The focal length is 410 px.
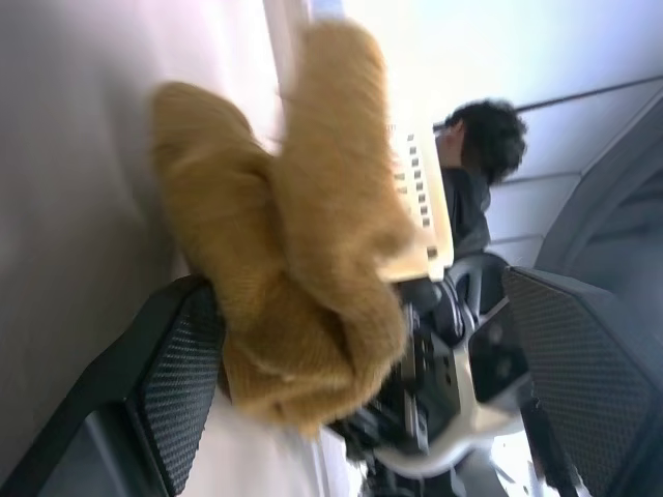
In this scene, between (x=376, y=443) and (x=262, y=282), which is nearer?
(x=262, y=282)

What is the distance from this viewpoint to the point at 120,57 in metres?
0.10

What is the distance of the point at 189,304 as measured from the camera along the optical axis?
0.07 meters

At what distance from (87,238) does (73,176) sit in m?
0.01

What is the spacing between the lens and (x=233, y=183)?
0.09m

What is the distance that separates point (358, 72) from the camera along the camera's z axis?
7.9cm

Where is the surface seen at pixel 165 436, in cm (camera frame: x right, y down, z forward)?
(-2.7, 2.9, 6.5)

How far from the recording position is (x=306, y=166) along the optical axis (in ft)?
0.26

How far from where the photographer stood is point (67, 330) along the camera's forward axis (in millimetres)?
71

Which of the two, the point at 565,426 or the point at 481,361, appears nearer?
the point at 565,426

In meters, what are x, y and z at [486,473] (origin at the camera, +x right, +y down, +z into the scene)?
(0.085, 0.122, 0.223)

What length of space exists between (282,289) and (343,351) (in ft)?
0.06

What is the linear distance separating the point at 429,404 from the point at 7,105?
0.18 metres

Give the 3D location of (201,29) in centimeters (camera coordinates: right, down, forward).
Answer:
(-5.2, -9.0, 16.2)

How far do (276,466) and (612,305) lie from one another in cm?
13.9

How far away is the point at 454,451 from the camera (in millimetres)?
188

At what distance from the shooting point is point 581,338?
69 mm

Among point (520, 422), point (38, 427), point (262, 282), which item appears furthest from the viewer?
point (520, 422)

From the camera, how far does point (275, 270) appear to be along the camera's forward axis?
0.281 feet

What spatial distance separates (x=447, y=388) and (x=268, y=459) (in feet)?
0.28

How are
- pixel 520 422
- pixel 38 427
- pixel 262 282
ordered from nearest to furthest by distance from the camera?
pixel 38 427, pixel 262 282, pixel 520 422

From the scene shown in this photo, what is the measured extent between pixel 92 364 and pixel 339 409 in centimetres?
6.3

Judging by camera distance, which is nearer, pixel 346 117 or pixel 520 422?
pixel 346 117
